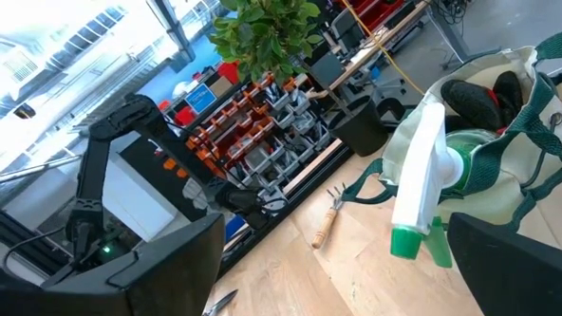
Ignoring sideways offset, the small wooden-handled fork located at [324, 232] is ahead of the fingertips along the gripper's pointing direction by 37.9 centimeters.
